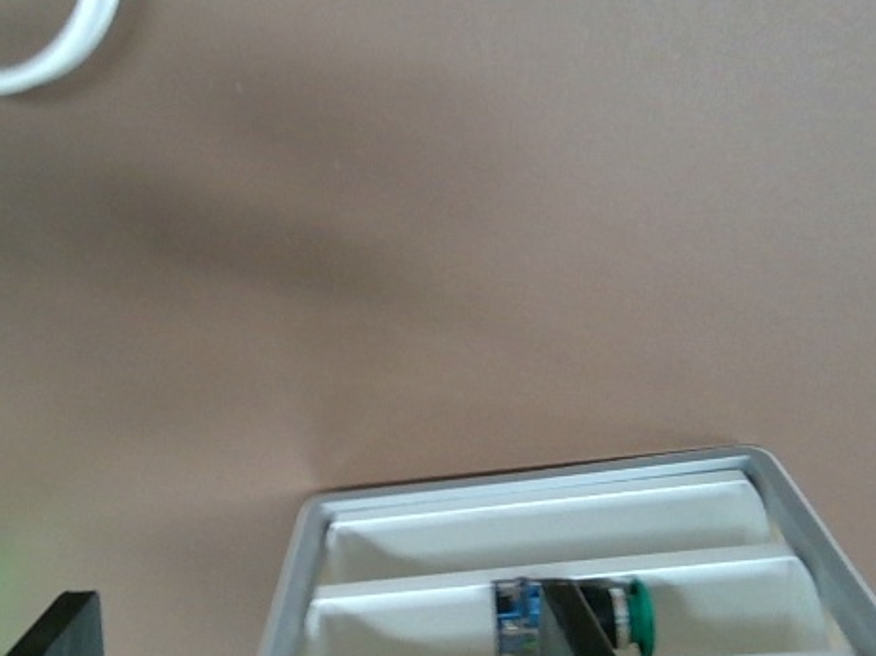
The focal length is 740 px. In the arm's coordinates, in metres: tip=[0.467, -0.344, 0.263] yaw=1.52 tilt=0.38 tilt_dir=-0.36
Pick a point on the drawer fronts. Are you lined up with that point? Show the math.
Drawer fronts: at (576, 526)
Spot straight below the gripper: (409, 223)
Gap right in the image ~ 0.103 m
Gap up in the image ~ -0.177 m
Image right, in the arm's axes = (cos(yaw), sin(yaw)) = (cos(1.52), sin(1.52)) = (0.051, 0.999)
Image up, in the arm's axes = (-sin(yaw), cos(yaw)) = (-0.999, 0.051)
Move = gap right * image right + gap up * image up = 0.103 * (0.051, 0.999) + (-0.177) * (-0.999, 0.051) = (0.182, 0.094) m
Goal = tip + move = (0.467, -0.344) + (0.182, 0.094) = (0.649, -0.250) m
Length of the move = sqrt(0.182**2 + 0.094**2) = 0.205 m
Lined up (within 0.02 m)? 0.205 >= 0.02, so no
